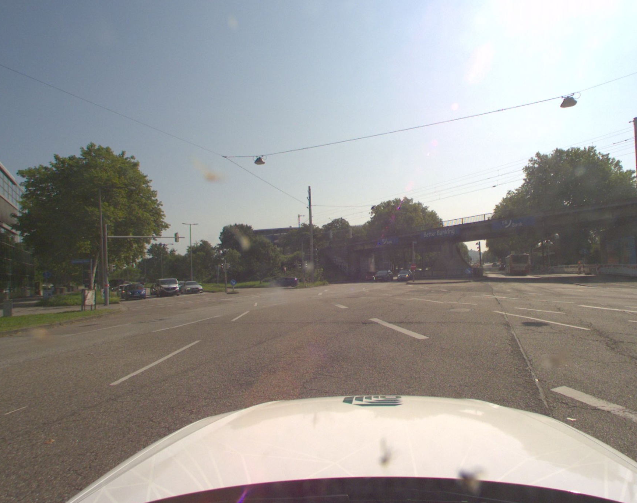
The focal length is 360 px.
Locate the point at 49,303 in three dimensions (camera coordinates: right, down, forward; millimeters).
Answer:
(-21438, 4274, 32341)

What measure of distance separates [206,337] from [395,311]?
5.44m

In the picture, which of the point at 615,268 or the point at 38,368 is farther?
the point at 615,268

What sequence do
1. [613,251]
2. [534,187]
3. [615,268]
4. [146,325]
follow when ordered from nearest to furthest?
[146,325] < [615,268] < [613,251] < [534,187]

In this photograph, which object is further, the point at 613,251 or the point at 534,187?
the point at 534,187

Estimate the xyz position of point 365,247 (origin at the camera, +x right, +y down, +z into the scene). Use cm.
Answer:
(842, -70, 6101)

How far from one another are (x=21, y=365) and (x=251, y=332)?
4.18m

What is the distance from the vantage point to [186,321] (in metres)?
12.4

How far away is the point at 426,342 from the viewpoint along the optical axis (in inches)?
249

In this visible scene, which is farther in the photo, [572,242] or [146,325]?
[572,242]

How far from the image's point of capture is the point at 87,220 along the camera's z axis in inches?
1351

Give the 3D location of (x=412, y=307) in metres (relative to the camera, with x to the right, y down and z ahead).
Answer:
(3.16, 1.82, 11.43)

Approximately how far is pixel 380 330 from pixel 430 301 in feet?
21.1

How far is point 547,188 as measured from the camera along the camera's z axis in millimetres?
63949

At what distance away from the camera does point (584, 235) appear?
53736 millimetres

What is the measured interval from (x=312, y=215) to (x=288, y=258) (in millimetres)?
31633

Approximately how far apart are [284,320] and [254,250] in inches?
2085

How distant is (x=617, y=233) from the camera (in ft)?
103

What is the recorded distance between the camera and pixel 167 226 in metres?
42.0

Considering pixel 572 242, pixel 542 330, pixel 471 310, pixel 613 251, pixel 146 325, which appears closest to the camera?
pixel 542 330

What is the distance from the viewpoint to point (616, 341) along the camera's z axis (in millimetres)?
5560

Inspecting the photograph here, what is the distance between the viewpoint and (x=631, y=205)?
2729 centimetres

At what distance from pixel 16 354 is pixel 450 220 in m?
42.0
